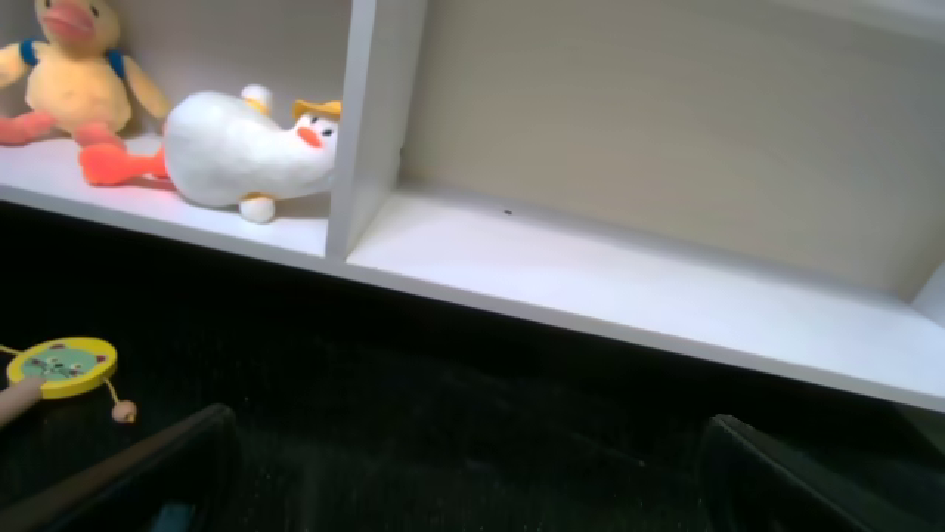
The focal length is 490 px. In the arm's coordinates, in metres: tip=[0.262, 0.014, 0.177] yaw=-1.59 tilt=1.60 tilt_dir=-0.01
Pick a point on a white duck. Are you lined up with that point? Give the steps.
White duck: pixel (242, 148)
Going straight down, the gripper lands: below the picture
Offset right in the picture: about -0.149 m
Offset up in the picture: about 0.233 m
Picture right, in the arm's axes = (cos(yaw), sin(yaw)) = (cos(-1.59), sin(-1.59)) = (-0.019, -1.000)
Picture up, in the arm's axes = (-sin(yaw), cos(yaw)) = (1.000, -0.019)
Move = offset right * picture right + offset up * picture up = -0.149 * (-0.019, -1.000) + 0.233 * (1.000, -0.019) = (0.236, 0.145) m
New position = tip + move = (0.262, 0.014) + (0.236, 0.145) = (0.498, 0.159) m
Distance to move = sqrt(0.236^2 + 0.145^2) = 0.277 m
Lined up (within 0.02 m)? 0.277 >= 0.02, so no
